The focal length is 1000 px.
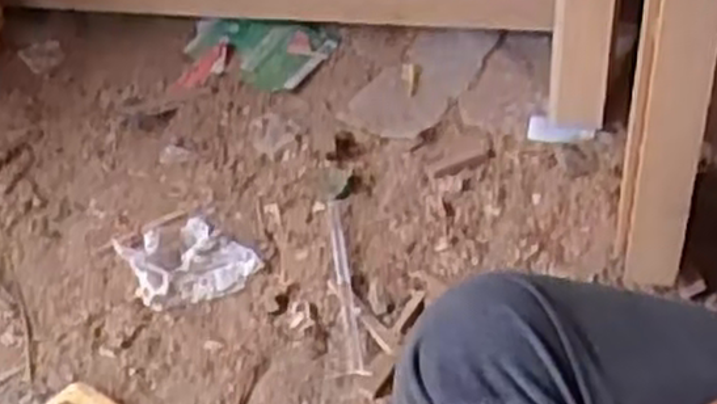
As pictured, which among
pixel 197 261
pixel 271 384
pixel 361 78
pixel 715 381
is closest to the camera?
pixel 715 381

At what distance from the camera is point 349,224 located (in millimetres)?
935

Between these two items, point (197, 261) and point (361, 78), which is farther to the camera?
point (361, 78)

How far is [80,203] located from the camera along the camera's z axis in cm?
98.2

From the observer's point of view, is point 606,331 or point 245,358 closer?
point 606,331

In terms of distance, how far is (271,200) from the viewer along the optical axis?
95.9 centimetres

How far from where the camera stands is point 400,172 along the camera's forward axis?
3.195 ft

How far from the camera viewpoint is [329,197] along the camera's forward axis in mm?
955

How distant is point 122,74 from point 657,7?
0.606m

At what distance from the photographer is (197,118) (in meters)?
1.053

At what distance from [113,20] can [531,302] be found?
80.3 centimetres

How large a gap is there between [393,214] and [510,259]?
12.0 cm

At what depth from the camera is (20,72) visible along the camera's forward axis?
1115 millimetres

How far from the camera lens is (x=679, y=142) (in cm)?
77.9

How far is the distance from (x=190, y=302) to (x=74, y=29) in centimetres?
45.1

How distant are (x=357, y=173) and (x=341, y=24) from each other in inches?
8.31

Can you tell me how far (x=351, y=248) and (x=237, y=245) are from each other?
10.4 cm

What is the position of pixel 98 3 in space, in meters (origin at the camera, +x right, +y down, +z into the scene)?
(-0.297, -0.227, 1.148)

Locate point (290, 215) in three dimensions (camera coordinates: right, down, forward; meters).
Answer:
(-0.064, 0.013, 0.941)

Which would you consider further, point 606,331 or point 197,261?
point 197,261

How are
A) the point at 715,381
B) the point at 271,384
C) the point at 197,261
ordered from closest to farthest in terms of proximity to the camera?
the point at 715,381 < the point at 271,384 < the point at 197,261

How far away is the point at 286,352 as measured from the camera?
833 millimetres

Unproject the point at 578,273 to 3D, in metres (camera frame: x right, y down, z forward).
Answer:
(0.193, 0.063, 0.878)
